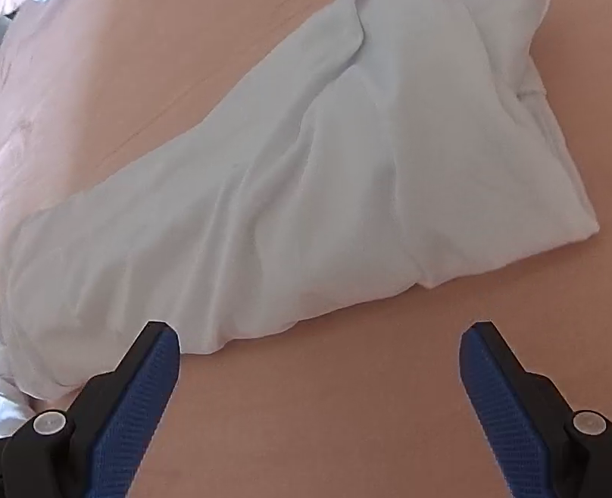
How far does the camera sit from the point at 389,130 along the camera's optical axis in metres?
0.124

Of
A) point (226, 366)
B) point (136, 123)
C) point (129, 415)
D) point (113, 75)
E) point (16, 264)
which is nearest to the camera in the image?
point (129, 415)

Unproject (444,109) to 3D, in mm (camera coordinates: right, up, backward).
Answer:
(37, 37, -117)

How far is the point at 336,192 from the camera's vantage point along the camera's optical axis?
13.7 centimetres

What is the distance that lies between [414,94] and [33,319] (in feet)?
0.857

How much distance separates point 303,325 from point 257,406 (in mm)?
42

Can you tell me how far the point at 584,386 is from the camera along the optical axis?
4.57 inches

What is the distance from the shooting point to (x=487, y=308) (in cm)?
14.2

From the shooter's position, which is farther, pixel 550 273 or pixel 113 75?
pixel 113 75

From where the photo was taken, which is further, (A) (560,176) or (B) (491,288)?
(B) (491,288)

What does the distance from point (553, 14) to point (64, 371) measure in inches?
12.22

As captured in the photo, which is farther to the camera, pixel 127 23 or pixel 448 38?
pixel 127 23

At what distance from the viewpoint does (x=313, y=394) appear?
0.574 feet

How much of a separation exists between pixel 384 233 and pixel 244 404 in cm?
10.8

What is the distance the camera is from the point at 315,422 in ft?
0.561

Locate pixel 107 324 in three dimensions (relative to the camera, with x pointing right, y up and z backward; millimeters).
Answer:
(-103, -41, -226)

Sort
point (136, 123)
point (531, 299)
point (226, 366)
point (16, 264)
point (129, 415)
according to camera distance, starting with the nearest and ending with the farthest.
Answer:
point (129, 415)
point (531, 299)
point (226, 366)
point (16, 264)
point (136, 123)

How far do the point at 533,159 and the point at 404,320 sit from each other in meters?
0.072

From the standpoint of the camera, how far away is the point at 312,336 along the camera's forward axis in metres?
0.182

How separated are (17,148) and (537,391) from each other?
0.701 metres

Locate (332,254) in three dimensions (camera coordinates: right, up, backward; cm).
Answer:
(0.8, -0.2, -13.8)

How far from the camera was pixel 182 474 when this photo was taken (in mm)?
209

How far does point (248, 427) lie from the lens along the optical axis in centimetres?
19.0
